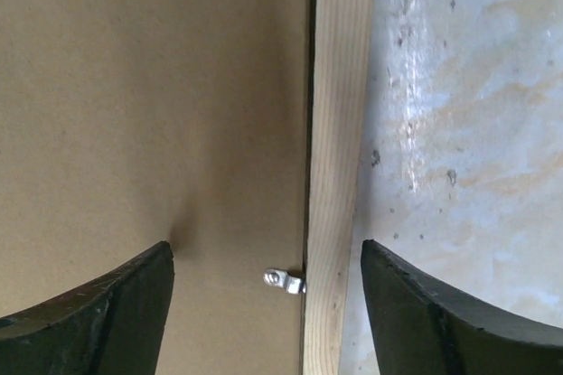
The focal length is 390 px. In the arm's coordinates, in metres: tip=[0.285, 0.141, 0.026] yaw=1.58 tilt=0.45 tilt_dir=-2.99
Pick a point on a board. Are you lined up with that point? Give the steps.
Board: at (102, 111)
Going straight down, the gripper lands at: (269, 237)
Gap right in the image: about -0.058 m
Gap up in the image: about 0.050 m
Image right, in the arm's axes = (cos(yaw), sin(yaw)) = (cos(1.58), sin(1.58)) = (-0.009, 1.000)
Image up, in the arm's axes = (-sin(yaw), cos(yaw)) = (-1.000, -0.009)
Move = gap right * image right + gap up * image up = -0.058 * (-0.009, 1.000) + 0.050 * (-1.000, -0.009) = (-0.049, -0.058) m
Target = tip + move = (0.285, 0.141) + (-0.049, -0.058) = (0.236, 0.083) m
Distance to move = sqrt((-0.049)^2 + (-0.058)^2) = 0.076 m
Lined up (within 0.02 m)? 0.076 >= 0.02, so no
